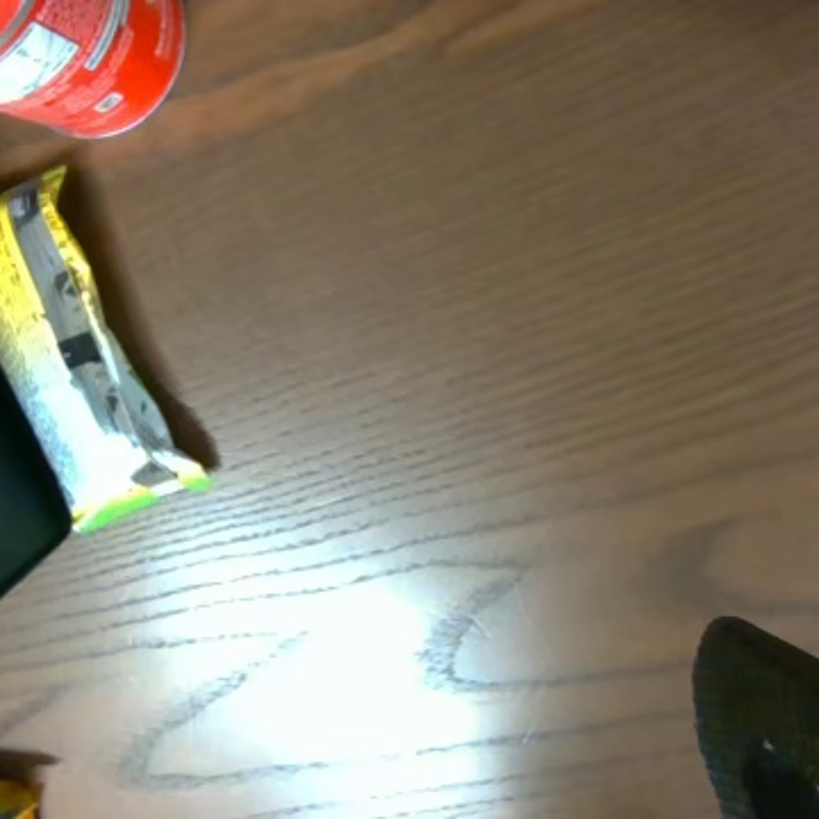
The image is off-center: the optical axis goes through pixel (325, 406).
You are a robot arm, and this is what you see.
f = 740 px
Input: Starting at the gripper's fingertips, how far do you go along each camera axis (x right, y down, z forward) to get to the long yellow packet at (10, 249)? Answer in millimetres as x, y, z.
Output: (-105, -87, 150)
